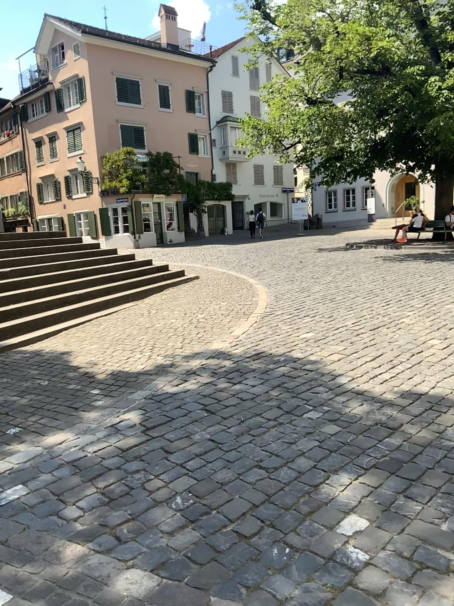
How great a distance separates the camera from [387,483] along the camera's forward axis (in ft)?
9.01

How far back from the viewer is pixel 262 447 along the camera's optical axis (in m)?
3.23

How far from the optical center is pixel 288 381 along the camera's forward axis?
4402mm

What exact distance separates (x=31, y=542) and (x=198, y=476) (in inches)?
37.0

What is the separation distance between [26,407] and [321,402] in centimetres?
243

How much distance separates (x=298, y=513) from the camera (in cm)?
251

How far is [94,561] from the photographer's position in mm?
2236

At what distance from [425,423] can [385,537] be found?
4.26 feet

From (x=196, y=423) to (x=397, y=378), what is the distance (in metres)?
1.78

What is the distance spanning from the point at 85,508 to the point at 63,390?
206 centimetres

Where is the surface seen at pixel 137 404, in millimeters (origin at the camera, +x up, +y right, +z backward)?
(-839, -736, -4098)

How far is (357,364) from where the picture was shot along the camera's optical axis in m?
4.69

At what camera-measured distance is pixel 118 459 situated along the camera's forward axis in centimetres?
318

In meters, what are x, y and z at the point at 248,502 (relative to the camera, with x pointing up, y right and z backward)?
(-1.05, 0.11, -2.64)

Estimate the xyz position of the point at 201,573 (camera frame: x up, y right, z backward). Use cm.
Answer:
(-115, -11, -214)

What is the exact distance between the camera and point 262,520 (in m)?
2.47

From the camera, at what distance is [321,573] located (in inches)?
83.0
